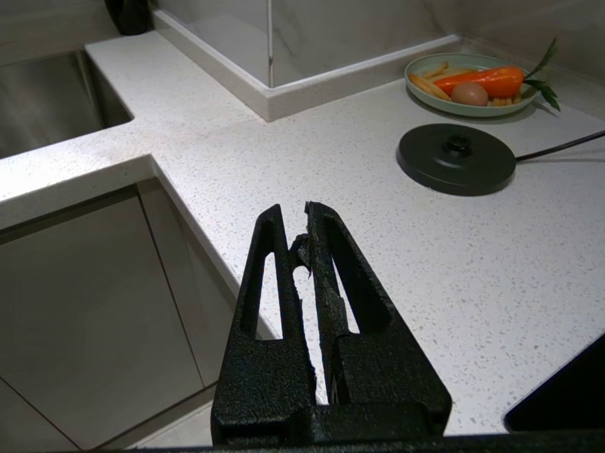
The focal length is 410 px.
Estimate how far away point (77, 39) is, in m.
0.891
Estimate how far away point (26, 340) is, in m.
0.673
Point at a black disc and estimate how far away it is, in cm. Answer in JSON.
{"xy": [459, 161], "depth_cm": 50.3}
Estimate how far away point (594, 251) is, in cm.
41.7
